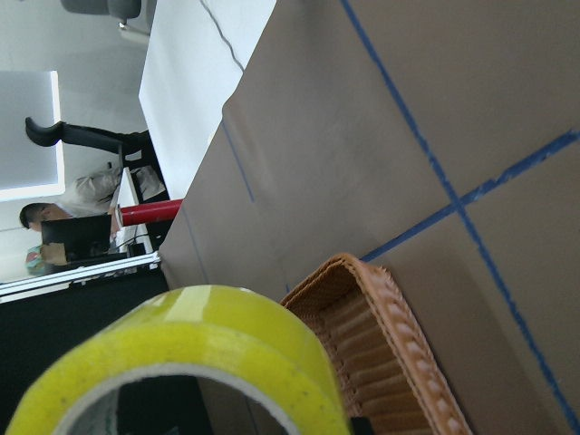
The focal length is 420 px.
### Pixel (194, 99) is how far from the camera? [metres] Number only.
1.174

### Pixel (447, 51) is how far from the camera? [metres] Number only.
0.407

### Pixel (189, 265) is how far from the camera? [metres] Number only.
1.229

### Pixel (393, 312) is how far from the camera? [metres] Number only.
0.471

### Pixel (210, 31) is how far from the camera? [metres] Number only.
1.016

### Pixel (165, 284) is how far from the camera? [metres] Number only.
1.483

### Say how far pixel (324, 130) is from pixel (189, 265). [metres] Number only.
0.776

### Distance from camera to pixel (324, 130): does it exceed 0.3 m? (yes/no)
yes

